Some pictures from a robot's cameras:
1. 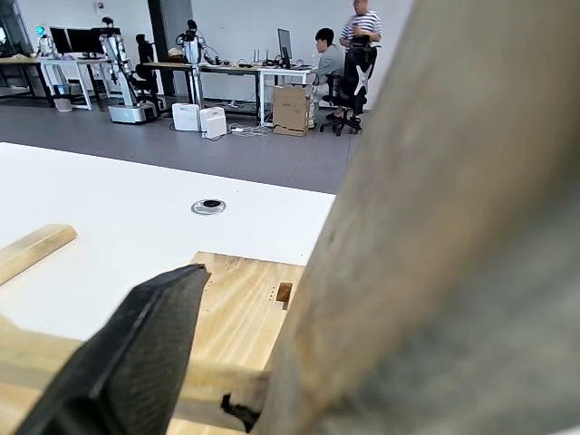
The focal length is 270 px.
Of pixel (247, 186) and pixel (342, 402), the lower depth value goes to pixel (342, 402).
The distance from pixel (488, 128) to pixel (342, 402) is 6.9 centimeters.
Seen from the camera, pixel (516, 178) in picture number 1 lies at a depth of 5.6 centimeters.
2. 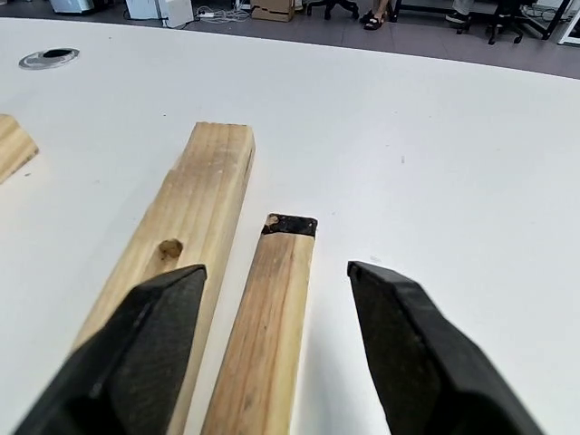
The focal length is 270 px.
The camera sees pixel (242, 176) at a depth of 15.1 centimeters.
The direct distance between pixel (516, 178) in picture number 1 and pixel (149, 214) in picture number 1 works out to 42.4 centimeters.
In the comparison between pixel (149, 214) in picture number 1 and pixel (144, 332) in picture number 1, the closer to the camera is pixel (144, 332) in picture number 1.
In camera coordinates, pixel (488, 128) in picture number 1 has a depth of 6.0 centimeters.
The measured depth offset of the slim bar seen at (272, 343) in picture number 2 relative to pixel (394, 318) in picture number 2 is 2.9 centimeters.
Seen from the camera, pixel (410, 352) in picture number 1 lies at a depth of 5.0 centimeters.
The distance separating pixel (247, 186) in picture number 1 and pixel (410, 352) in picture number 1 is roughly 44.9 centimeters.
